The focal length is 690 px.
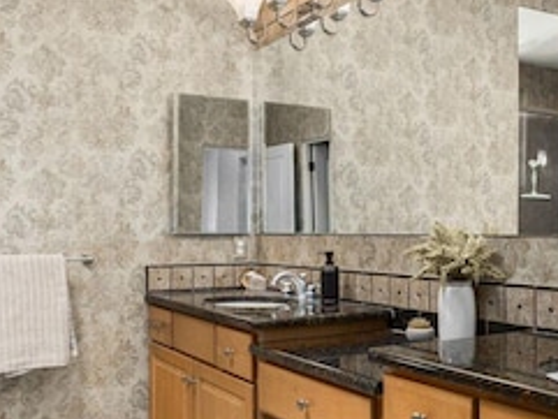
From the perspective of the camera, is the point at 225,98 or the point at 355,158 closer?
the point at 355,158

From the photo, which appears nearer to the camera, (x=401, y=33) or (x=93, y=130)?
(x=401, y=33)

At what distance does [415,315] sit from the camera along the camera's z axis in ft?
8.03

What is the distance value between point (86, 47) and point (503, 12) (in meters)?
1.88

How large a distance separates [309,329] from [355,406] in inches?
23.0

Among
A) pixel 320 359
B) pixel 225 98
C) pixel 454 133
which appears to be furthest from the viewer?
pixel 225 98

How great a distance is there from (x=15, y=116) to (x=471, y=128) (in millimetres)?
1920

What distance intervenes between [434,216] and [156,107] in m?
1.53

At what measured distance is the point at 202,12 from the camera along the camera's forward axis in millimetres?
3440

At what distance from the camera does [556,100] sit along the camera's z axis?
6.34ft

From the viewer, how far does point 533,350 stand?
165cm

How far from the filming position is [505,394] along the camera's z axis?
4.22 feet

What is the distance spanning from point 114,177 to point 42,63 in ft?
1.92

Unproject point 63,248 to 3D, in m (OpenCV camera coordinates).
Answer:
(-0.96, 0.17, 3.09)

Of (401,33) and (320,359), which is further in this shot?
(401,33)

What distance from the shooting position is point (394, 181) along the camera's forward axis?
2.63 meters

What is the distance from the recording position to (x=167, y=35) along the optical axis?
3.34 meters

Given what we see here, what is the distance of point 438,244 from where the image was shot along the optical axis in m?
2.06

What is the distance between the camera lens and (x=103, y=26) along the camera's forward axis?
3191 mm

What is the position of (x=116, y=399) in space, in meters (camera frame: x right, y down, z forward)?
(-0.75, 0.88, 3.20)

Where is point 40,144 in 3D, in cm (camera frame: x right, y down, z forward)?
(-104, -29, 305)

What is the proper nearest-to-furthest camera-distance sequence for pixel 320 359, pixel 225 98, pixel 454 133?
pixel 320 359 < pixel 454 133 < pixel 225 98

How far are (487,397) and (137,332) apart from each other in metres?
2.20
